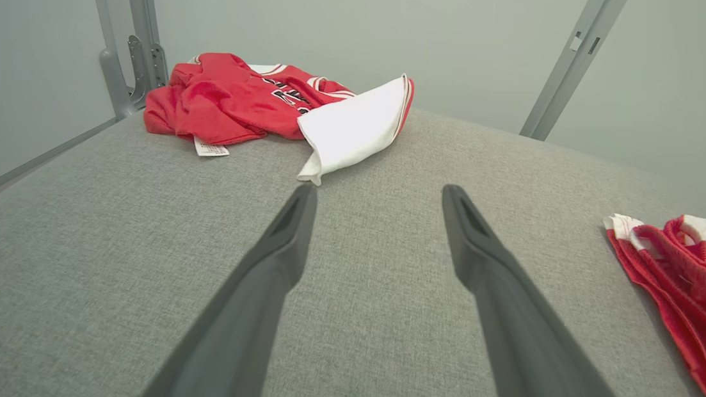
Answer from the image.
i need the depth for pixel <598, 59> Around 56.7 centimetres
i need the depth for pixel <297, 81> Around 35.7 centimetres
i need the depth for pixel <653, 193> Around 35.6 centimetres
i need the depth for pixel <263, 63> Around 68.9 centimetres
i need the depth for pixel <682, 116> Around 59.5 centimetres
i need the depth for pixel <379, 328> Around 18.1 centimetres
